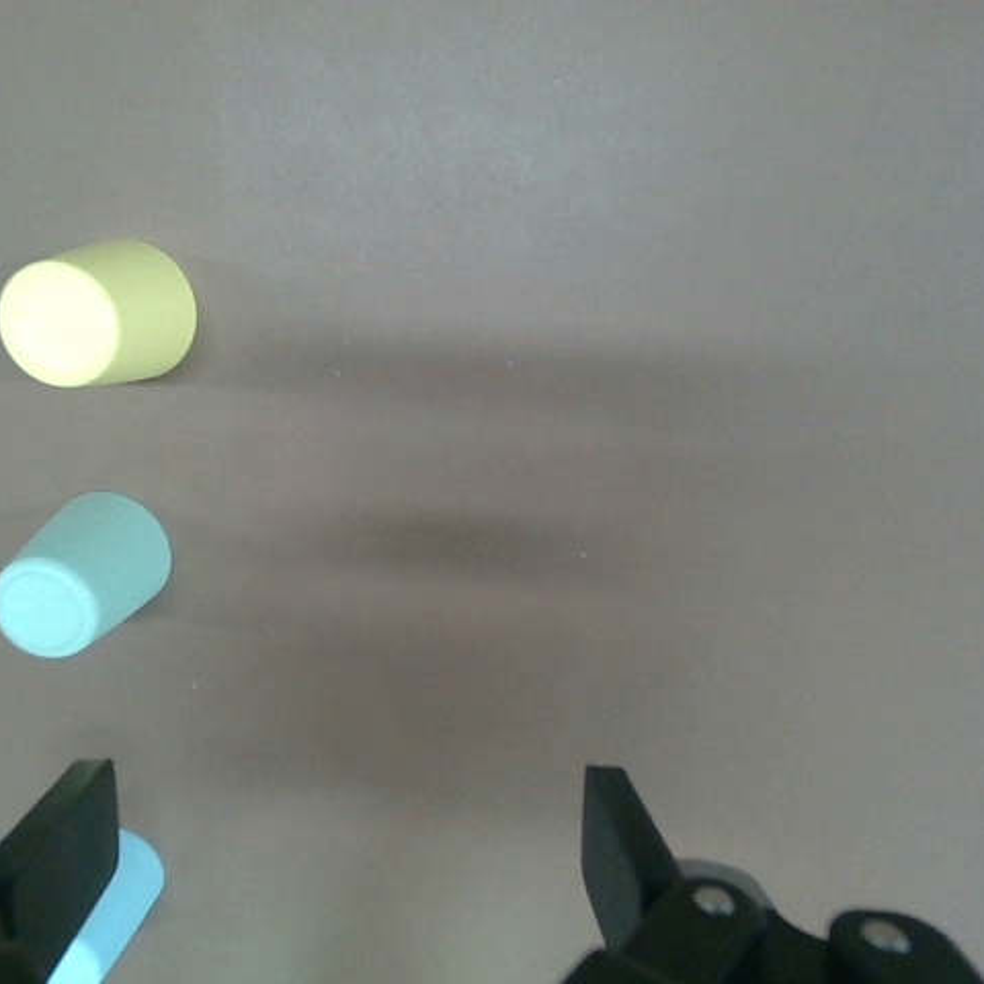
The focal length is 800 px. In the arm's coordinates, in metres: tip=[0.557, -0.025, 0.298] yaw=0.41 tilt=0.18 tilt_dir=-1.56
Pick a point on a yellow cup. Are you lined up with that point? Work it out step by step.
Yellow cup: at (103, 312)
Spot straight below the gripper: (424, 453)
Gap right in the image ≈ -0.138 m
Gap up in the image ≈ 0.084 m
Image right, in the arm's axes = (cos(yaw), sin(yaw)) = (cos(0.41), sin(0.41)) = (0.917, 0.399)
Image up, in the arm's axes = (-sin(yaw), cos(yaw)) = (-0.399, 0.917)
Move = gap right × image right + gap up × image up = -0.138 × (0.917, 0.399) + 0.084 × (-0.399, 0.917) = (-0.160, 0.022) m
Target = tip + move = (0.557, -0.025) + (-0.160, 0.022) = (0.397, -0.003) m
Distance to move = √((-0.160)² + 0.022²) = 0.162 m
Lined up (within 0.02 m)? 0.162 ≥ 0.02, so no
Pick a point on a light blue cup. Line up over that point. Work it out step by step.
Light blue cup: at (99, 562)
Spot straight below the gripper: (424, 453)
Gap right in the image ≈ -0.168 m
Gap up in the image ≈ -0.046 m
Image right, in the arm's axes = (cos(yaw), sin(yaw)) = (cos(0.41), sin(0.41)) = (0.917, 0.399)
Image up, in the arm's axes = (-sin(yaw), cos(yaw)) = (-0.399, 0.917)
Move = gap right × image right + gap up × image up = -0.168 × (0.917, 0.399) + (-0.046) × (-0.399, 0.917) = (-0.136, -0.109) m
Target = tip + move = (0.557, -0.025) + (-0.136, -0.109) = (0.421, -0.134) m
Distance to move = √((-0.136)² + (-0.109)²) = 0.174 m
Lined up already (within 0.02 m)? 0.174 ≥ 0.02, so no
